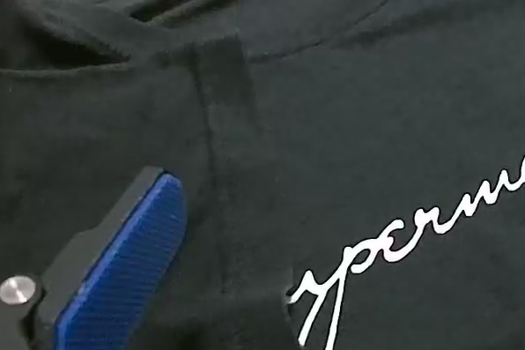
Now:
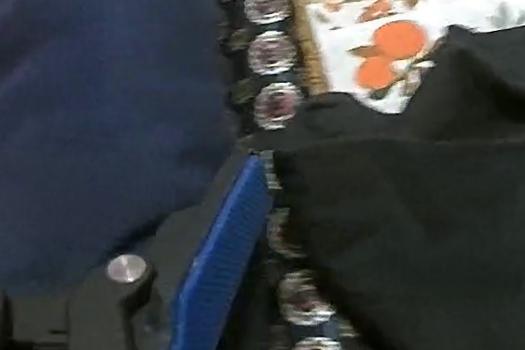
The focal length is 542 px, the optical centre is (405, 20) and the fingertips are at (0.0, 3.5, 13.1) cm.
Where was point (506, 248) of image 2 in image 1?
[3, 169]
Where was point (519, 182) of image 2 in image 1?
[26, 109]
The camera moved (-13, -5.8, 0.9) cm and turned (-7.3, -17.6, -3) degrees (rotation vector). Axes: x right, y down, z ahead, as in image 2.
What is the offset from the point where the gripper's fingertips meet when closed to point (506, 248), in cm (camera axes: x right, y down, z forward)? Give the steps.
Same point in image 1: (3, 169)
Lens distortion: too large to triangulate
Depth by eye ≈ 17.3 cm
Right of the camera ≈ 3.5 cm
Down from the camera ≈ 7.9 cm
Offset = (right, down, depth) − fingertips = (3.5, 7.9, 17.3) − (0.0, 3.5, 13.1) = (3.5, 4.4, 4.2) cm
If I closed now, would that point be between the fingertips? no
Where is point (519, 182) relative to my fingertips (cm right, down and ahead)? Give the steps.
Same point in image 1: (26, 109)
Lens distortion: too large to triangulate
Depth by eye ≈ 19.5 cm
Right of the camera ≈ 4.3 cm
Down from the camera ≈ 6.1 cm
Offset = (right, down, depth) − fingertips = (4.3, 6.1, 19.5) − (0.0, 3.5, 13.1) = (4.3, 2.6, 6.4) cm
If I closed now, would that point be between the fingertips? no
